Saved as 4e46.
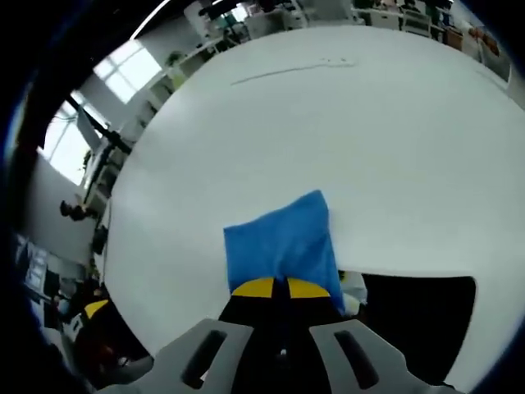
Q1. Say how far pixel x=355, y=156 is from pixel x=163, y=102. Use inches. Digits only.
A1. 186.6

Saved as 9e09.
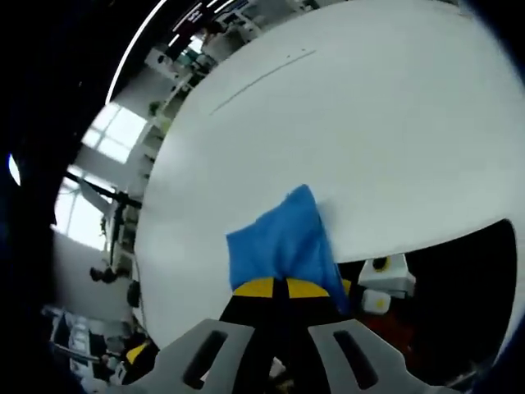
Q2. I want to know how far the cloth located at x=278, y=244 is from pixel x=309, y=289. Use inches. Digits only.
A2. 1.5

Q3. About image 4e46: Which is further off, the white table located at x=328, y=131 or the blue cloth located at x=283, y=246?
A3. white table

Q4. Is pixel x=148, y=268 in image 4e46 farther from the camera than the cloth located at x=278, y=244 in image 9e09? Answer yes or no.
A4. Yes

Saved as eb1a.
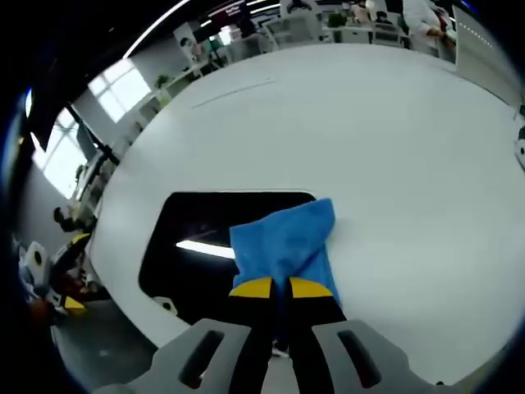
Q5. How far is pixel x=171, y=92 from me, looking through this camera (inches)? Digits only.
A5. 104.9

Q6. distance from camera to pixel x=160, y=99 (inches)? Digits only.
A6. 105.3

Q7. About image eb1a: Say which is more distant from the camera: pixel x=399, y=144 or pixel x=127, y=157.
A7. pixel x=127, y=157

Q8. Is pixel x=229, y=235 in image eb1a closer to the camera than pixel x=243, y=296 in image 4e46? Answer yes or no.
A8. No

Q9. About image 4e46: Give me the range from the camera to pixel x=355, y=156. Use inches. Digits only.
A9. 6.2

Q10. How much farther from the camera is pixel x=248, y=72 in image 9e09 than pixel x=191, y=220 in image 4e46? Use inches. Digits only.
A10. 6.4

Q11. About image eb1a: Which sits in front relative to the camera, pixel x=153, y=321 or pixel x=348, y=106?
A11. pixel x=153, y=321

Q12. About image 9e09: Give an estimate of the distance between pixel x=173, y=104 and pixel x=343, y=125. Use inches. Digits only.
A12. 160.3

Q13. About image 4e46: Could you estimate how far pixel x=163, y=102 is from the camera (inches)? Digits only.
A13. 123.9

